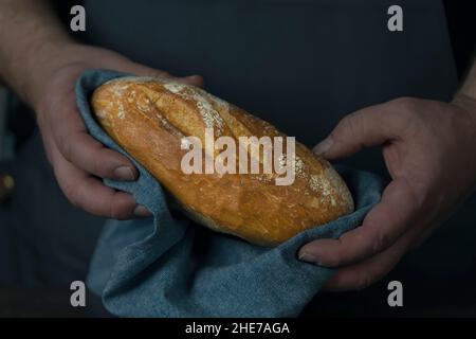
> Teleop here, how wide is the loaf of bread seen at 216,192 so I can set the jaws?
109 millimetres
